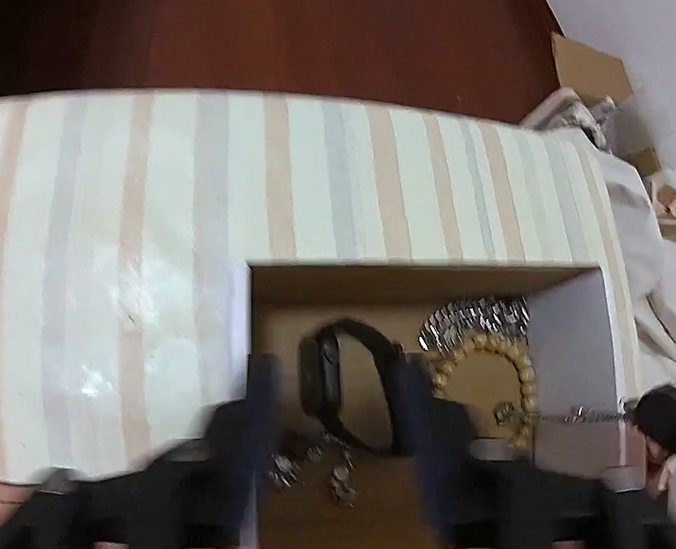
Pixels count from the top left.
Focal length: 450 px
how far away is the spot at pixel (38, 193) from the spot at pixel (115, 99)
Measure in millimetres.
Estimated: 73 mm.
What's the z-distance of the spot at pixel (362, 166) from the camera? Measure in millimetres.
The spot at pixel (362, 166) sits about 259 mm away.
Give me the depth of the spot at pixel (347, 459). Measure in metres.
Estimated at 0.215 m.
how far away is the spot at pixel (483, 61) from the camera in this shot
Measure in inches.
The depth is 37.5 in.
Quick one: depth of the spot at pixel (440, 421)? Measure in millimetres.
Around 93 mm.
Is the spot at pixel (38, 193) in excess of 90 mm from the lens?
yes
